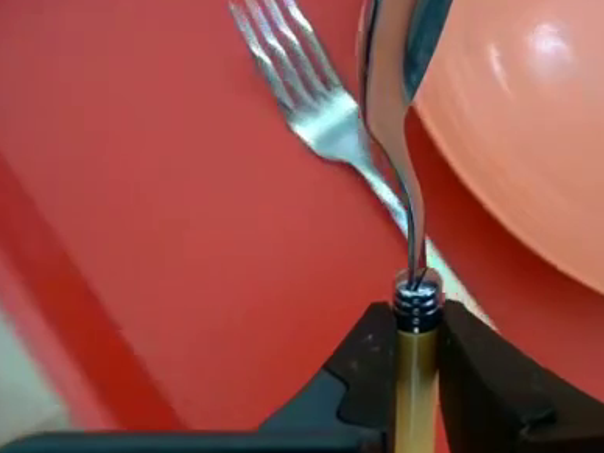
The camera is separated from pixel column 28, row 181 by 0.20 m.
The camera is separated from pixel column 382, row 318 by 0.09 m.
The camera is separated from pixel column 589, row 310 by 0.20 m.
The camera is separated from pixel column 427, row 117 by 0.19 m.
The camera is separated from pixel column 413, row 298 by 0.09 m.
